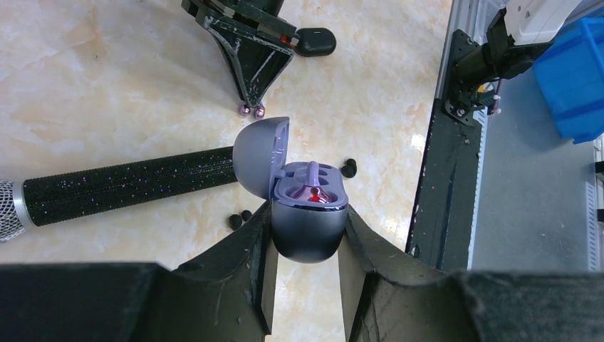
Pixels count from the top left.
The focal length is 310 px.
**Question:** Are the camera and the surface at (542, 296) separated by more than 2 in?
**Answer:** no

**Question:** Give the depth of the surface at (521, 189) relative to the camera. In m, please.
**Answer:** 0.586 m

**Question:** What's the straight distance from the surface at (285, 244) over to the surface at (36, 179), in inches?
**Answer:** 9.9 in

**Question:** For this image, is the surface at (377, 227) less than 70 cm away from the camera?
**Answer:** yes

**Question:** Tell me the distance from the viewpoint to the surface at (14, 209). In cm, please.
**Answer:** 22.6 cm

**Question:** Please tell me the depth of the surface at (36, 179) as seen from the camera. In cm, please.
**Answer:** 24.4 cm

